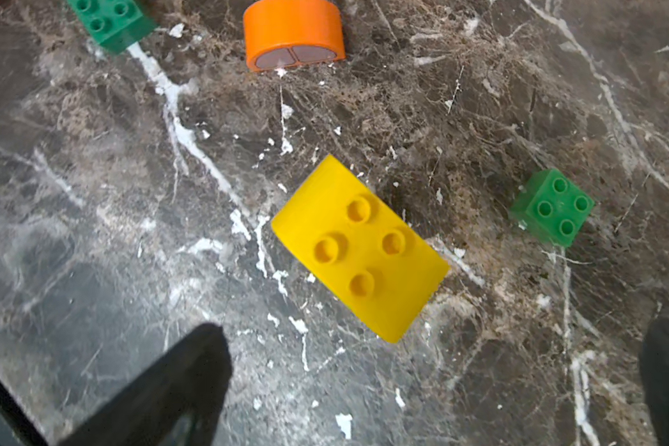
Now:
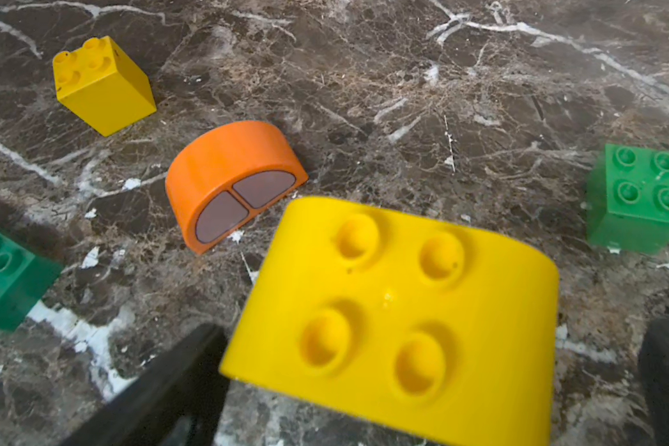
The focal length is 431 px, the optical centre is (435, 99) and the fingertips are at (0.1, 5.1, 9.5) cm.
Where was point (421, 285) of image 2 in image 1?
[379, 251]
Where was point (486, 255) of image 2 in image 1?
[415, 253]
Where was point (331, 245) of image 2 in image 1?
[345, 208]
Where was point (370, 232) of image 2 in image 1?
[367, 211]
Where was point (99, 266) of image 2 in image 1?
[181, 40]
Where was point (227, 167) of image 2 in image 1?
[293, 34]
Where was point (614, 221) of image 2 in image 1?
[528, 216]
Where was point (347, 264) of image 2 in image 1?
[349, 221]
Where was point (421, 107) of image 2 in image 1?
[449, 49]
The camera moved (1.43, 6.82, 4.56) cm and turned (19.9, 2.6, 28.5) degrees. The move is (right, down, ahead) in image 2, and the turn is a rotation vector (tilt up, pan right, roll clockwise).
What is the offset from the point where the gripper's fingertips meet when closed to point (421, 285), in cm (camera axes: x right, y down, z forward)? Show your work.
Same point in image 1: (379, 251)
Lens distortion: small
Corrected for the turn = (379, 251) rotated by (-19.9, -2.6, -28.5) degrees = (485, 463)
Parallax in y = 463 - 285 = 178 px
Pixels from centre = 463 - 99 = 364 px
Depth = (focal length · move down - pixels from centre · move ahead) / parallax = (431 · 6.82 - 364 · 4.56) / 178 = (2939.42 - 1659.84) / 178 = 1279.58 / 178 = 7.2 cm
Right of the camera ≈ -0.2 cm
Down from the camera ≈ 2.9 cm
From the fingertips = (right, down, depth) - fingertips = (-0.2, 2.9, 7.2) - (0.1, 5.1, 9.5) = (-0.3, -2.2, -2.3) cm
Would closing now pinch that exact spot? no
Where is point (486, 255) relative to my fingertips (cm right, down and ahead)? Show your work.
Same point in image 1: (415, 253)
Lens distortion: small
Corrected for the turn = (415, 253) rotated by (-19.9, -2.6, -28.5) degrees = (524, 441)
Parallax in y = 441 - 255 = 186 px
Pixels from centre = 441 - 99 = 342 px
Depth = (focal length · move down - pixels from centre · move ahead) / parallax = (431 · 6.82 - 342 · 4.56) / 186 = (2939.42 - 1559.52) / 186 = 1379.9 / 186 = 7.4 cm
Right of the camera ≈ 0.9 cm
Down from the camera ≈ 2.5 cm
From the fingertips = (right, down, depth) - fingertips = (0.9, 2.5, 7.4) - (0.1, 5.1, 9.5) = (0.8, -2.6, -2.1) cm
Would closing now pinch that exact spot? no
